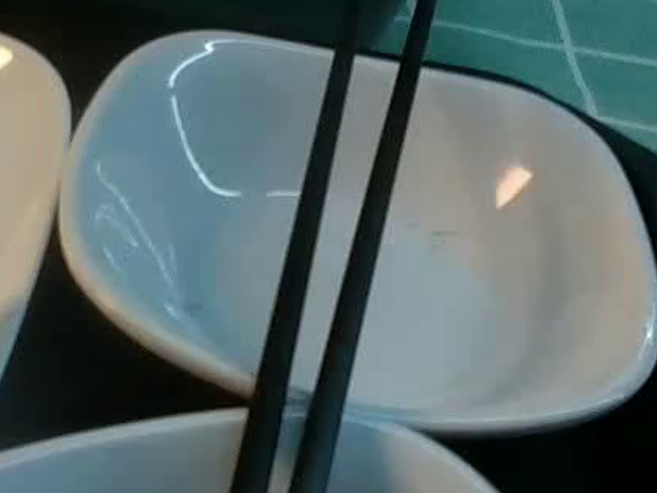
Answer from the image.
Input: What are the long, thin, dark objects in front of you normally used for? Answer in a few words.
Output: Picking up food
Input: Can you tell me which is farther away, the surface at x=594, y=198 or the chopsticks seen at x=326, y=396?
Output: The surface at x=594, y=198
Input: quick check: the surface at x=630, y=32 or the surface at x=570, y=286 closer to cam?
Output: The surface at x=570, y=286
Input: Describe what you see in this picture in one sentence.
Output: Two dark chopsticks cross over a shiny white dish, with parts of two more pale dishes beside it on a black surface and a green area with pale lines at the top right.
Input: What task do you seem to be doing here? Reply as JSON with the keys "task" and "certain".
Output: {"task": "handling or arranging tableware", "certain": false}
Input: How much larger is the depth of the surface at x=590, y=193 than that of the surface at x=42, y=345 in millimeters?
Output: 45 millimeters
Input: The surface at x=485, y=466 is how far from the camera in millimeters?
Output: 302 millimeters
